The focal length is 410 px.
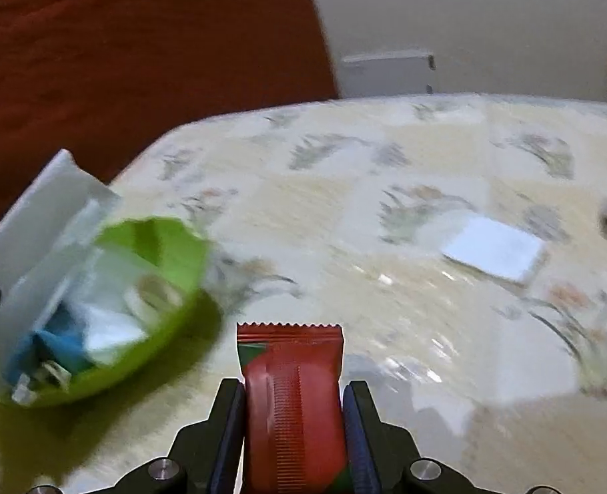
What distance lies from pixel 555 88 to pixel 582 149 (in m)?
1.416

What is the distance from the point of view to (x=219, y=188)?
0.412m

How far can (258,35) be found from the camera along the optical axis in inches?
46.84

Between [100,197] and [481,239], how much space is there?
26.8 cm

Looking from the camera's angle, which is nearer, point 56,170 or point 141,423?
point 141,423

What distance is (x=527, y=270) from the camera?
0.230m

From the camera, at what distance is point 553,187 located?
0.286m

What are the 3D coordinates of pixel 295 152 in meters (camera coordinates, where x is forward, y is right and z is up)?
(0.426, -0.008, 0.100)

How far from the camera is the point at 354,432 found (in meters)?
0.093

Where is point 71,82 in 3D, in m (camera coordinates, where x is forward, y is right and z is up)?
(0.637, -0.426, 0.318)

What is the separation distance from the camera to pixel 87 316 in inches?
9.10

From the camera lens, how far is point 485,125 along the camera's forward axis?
38.3cm

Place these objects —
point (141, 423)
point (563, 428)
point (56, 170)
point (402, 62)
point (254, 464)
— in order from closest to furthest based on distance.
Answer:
point (254, 464) → point (563, 428) → point (141, 423) → point (56, 170) → point (402, 62)

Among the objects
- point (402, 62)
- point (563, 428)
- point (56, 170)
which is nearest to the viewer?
point (563, 428)

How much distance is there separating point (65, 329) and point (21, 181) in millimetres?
498

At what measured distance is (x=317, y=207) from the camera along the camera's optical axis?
0.339m

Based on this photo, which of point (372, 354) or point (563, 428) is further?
point (372, 354)

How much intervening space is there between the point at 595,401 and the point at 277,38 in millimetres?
1414

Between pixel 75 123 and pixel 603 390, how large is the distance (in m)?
0.820

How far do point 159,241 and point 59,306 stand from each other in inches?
3.91

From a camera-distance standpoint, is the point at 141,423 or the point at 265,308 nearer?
the point at 141,423

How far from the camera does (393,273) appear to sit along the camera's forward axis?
0.856 ft

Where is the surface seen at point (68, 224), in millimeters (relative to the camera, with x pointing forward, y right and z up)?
(246, -159, 18)
